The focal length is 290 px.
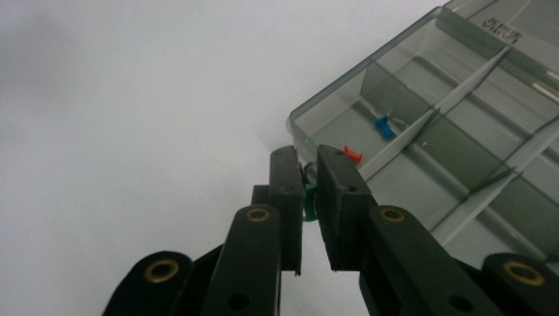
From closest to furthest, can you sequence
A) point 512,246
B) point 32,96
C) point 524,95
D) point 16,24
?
point 512,246 → point 524,95 → point 32,96 → point 16,24

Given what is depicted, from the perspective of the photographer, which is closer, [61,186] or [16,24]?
[61,186]

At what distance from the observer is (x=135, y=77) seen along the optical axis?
0.234 m

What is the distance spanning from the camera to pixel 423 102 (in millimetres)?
157

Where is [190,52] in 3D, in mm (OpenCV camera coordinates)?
(-74, -89, 240)

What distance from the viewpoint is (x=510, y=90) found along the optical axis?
0.653 feet

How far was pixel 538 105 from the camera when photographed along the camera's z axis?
0.193m

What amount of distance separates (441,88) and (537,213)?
0.101 m

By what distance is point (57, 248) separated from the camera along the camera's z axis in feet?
0.597

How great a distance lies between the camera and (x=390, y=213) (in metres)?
0.073

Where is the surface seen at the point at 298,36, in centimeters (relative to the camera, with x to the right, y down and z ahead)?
(1.6, -10.1, 23.7)

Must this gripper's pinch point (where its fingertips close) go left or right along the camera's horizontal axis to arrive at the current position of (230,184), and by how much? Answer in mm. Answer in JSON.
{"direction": "left", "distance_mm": 41}

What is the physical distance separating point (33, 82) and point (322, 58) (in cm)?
24.3

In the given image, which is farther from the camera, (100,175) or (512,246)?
(100,175)

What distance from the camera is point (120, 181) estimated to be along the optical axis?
0.648ft

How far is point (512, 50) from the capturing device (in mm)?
165

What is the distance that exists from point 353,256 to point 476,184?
0.128m

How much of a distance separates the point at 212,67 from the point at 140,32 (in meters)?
0.085

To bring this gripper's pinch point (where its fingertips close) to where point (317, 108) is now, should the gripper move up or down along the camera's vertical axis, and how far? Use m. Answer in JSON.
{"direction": "up", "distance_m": 0.036}

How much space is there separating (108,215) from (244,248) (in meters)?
0.167

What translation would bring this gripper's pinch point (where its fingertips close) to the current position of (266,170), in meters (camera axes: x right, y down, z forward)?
(-0.017, 0.002, 0.079)

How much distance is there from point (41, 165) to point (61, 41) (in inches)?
4.93

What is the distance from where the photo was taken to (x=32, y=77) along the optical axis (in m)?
0.244

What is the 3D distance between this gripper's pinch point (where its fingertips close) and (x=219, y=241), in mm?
90

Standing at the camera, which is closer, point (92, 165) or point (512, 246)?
point (512, 246)

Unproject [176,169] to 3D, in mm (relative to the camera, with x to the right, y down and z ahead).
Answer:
(-71, 8, 198)

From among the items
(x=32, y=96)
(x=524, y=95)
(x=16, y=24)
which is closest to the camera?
(x=524, y=95)
